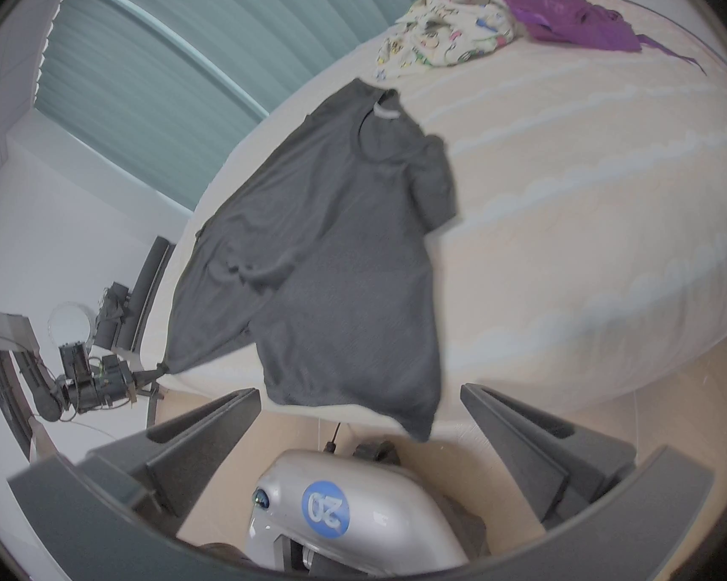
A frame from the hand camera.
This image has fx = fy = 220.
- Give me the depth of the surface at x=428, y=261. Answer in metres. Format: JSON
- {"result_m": 0.127}
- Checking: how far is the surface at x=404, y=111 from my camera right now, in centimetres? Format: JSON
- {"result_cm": 21.3}
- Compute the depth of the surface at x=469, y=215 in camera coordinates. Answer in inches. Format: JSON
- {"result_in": 5.1}
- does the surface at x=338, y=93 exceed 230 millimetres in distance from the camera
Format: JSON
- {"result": true}
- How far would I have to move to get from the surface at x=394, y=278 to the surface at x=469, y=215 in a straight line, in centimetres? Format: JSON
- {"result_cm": 6.4}
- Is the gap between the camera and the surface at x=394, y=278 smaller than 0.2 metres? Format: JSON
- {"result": true}
